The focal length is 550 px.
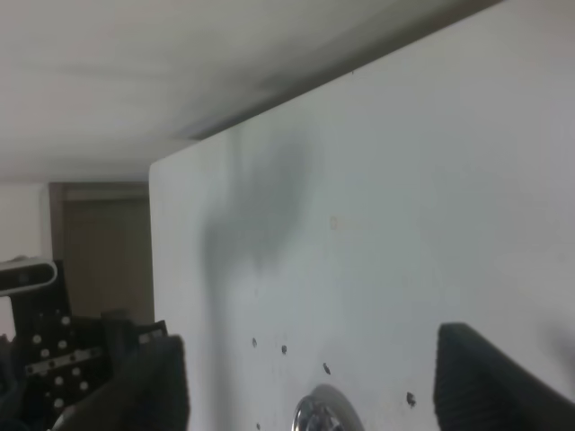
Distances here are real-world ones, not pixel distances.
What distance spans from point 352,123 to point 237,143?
175 mm

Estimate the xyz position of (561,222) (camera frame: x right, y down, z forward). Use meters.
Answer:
(0.113, 0.002, 0.230)

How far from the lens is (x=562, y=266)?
0.230 meters

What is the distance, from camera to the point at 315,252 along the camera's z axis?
1.300 feet

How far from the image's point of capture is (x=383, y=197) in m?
0.329

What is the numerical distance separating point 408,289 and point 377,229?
4.2 centimetres

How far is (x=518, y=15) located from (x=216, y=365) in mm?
449

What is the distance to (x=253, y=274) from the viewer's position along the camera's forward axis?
0.485m

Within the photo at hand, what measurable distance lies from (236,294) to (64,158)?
36.2 cm

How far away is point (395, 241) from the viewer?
1.053 feet

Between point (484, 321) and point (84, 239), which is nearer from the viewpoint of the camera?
point (484, 321)

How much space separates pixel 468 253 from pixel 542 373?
0.063 meters

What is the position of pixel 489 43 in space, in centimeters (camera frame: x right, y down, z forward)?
(9.3, -8.0, 25.6)

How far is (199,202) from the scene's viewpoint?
1.957ft

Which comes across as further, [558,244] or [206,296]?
[206,296]

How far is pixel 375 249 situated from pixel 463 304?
2.87 inches

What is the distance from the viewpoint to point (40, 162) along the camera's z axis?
2.472ft

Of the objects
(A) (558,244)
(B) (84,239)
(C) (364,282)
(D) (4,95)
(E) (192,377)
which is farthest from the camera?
(B) (84,239)

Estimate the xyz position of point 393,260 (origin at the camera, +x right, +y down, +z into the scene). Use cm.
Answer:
(6.2, 2.6, 32.3)

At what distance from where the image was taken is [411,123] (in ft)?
0.997

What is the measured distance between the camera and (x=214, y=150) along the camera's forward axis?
55.1 centimetres

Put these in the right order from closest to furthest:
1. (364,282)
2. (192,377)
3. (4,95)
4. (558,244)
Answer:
(558,244) → (364,282) → (4,95) → (192,377)

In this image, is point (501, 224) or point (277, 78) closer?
point (501, 224)
